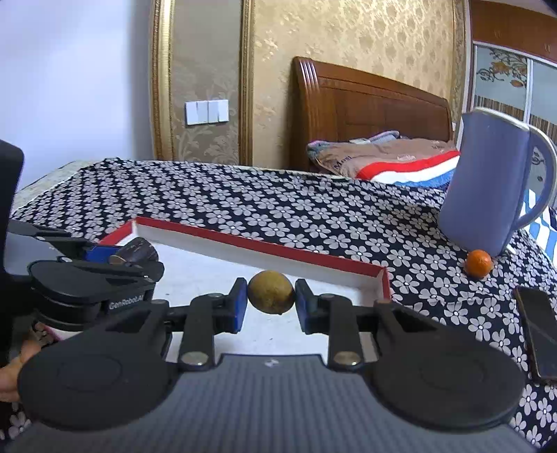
Find the depth of the flowered cloth at column 244, row 202. A rough figure will do.
18 inches.
Any idea how far the round brownish-green fruit at column 271, row 292 is from the small orange at column 479, row 264? A rough figure will do.
13 inches.
what is the distance from camera to the blue-purple jug at column 487, row 188 minus the distance to the round brownish-green fruit at column 271, row 292
A rough figure will do.
7 inches.
Depth estimate for the small orange at column 479, row 264, please. A rough figure will do.
11 inches.
Which is nearer in depth, point column 237, row 98 or point column 198, row 290?
Point column 198, row 290.
